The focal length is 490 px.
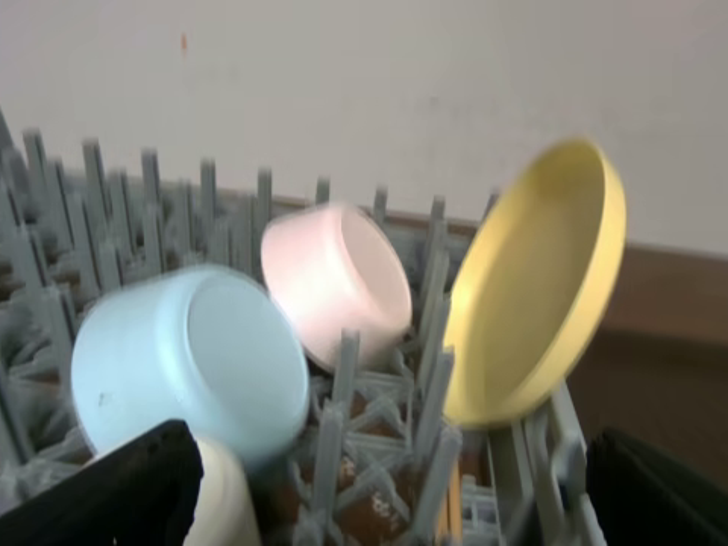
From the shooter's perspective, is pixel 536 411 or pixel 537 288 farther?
pixel 537 288

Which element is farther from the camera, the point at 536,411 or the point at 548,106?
the point at 548,106

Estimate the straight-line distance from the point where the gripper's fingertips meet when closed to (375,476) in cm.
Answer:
20.3

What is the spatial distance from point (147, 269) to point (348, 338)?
0.714 feet

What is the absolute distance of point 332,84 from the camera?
21.99 inches

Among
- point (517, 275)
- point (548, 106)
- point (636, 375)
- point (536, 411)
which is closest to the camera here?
point (536, 411)

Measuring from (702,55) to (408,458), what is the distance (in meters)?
0.550

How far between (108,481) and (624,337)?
0.474 meters

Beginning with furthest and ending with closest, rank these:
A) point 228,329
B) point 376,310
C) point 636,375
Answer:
point 636,375, point 376,310, point 228,329

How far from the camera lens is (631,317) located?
19.15 inches

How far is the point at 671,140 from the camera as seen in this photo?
0.575 m

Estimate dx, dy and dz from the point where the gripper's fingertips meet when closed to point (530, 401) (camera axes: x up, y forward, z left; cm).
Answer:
(-2.8, 13.8, -7.5)

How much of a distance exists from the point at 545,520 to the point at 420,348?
0.592 ft

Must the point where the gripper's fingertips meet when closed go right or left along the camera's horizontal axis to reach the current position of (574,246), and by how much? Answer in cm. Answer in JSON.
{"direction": "right", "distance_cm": 11.6}

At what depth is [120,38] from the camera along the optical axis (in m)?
0.541

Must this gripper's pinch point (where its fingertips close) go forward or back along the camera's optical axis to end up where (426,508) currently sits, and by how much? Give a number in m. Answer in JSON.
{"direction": "forward", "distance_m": 0.150}

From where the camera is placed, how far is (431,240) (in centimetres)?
44.4

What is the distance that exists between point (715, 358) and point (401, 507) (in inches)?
14.00

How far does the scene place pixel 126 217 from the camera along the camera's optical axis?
1.498 feet

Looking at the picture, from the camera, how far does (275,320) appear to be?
0.275 metres

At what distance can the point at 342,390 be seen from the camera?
28.0 centimetres

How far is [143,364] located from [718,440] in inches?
15.60

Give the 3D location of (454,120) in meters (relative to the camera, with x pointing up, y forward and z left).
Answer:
(0.179, 0.573, -0.107)

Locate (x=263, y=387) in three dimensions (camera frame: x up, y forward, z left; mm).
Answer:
(-55, 239, 48)

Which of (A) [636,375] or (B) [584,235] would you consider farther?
(A) [636,375]

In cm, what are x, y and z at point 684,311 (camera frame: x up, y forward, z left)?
(-4.2, 51.2, -34.9)

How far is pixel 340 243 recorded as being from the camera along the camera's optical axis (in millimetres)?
300
